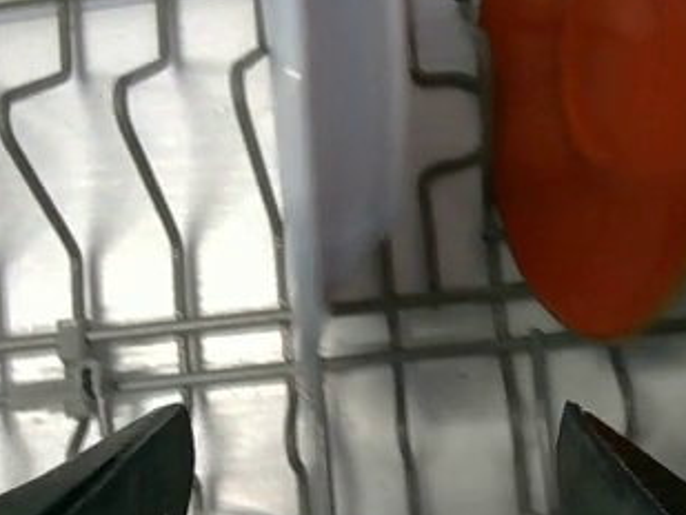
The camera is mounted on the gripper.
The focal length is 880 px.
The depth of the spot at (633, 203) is 16.2 centimetres.
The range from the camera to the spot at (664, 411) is 22.2 centimetres.
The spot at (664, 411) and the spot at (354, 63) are 14.1 centimetres apart.
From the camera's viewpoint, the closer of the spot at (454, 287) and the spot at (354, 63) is the spot at (354, 63).
